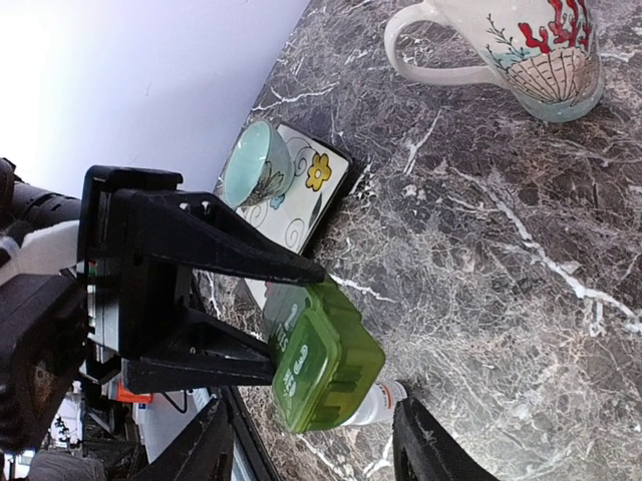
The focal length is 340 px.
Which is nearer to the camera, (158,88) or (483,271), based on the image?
(483,271)

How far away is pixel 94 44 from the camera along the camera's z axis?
50.8cm

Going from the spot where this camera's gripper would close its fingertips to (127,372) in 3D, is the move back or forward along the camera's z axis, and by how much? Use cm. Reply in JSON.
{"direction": "forward", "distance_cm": 3.1}

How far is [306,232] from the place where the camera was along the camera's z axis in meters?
0.375

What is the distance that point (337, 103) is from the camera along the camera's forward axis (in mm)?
425

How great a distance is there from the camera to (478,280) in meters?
0.224

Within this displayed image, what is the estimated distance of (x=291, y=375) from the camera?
0.375ft

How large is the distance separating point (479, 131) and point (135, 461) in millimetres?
3458

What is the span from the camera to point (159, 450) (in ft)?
2.025

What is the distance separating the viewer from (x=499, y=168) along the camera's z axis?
0.230 metres

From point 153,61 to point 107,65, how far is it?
0.097 meters

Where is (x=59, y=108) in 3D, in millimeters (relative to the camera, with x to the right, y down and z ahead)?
(-506, -267, 527)

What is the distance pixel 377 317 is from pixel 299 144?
0.255m

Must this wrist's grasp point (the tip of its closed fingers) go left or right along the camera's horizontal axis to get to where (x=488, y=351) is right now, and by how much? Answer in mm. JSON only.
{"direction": "right", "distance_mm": 119}

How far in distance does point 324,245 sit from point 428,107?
180mm

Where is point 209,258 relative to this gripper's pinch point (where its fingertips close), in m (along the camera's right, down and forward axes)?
(-0.038, -0.046, 0.028)

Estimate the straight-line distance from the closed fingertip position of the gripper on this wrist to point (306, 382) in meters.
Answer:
0.013

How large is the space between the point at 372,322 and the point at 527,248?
0.478 feet

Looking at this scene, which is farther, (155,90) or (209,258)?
(155,90)

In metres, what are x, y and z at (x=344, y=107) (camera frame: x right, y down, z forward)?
(0.042, -0.168, 0.410)

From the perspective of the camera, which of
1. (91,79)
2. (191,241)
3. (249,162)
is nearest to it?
(191,241)

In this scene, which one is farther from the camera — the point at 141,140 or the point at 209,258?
the point at 141,140

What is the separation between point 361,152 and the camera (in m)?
0.361

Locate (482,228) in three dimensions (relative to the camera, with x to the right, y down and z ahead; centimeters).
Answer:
(12.5, -0.9, 23.2)

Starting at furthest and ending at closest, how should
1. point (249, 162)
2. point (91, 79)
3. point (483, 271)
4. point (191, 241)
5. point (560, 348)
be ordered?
point (91, 79) → point (249, 162) → point (483, 271) → point (560, 348) → point (191, 241)

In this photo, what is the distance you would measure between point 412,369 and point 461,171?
0.530ft

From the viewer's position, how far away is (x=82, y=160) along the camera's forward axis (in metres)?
0.595
